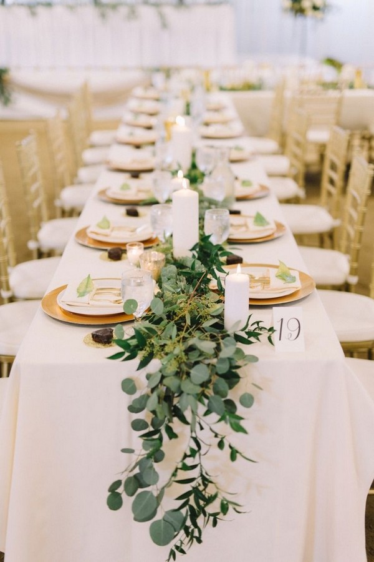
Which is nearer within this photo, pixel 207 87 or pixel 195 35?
pixel 207 87

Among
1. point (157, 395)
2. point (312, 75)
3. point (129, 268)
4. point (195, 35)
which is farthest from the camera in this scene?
point (195, 35)

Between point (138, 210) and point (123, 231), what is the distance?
31 cm

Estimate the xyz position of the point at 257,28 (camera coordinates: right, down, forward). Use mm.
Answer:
(1038, -3731, 9453)

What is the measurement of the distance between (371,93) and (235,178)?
3.35m

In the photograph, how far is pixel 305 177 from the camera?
19.4ft

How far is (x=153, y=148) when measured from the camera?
3.54 m

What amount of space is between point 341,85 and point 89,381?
186 inches

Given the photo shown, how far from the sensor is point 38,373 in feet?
4.54

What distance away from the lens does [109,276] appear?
5.99 ft

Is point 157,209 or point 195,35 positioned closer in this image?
point 157,209

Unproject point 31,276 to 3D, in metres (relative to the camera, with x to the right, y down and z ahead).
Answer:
(-0.61, -0.02, 2.49)

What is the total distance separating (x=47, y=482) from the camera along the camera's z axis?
1.44 meters

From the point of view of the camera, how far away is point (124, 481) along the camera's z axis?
1387 mm

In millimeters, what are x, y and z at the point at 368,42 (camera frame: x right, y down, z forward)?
(2148, -2828, 7578)

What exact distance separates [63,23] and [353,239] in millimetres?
6937

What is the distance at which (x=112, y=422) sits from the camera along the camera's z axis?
4.65 feet

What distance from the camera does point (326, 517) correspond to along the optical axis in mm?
1472

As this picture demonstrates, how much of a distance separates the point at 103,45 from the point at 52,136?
17.5 feet

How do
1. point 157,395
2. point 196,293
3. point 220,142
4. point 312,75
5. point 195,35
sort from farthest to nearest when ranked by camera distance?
point 195,35, point 312,75, point 220,142, point 196,293, point 157,395

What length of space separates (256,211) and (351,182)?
1.50 feet

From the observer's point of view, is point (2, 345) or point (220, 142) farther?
point (220, 142)

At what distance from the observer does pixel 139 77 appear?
8.46m
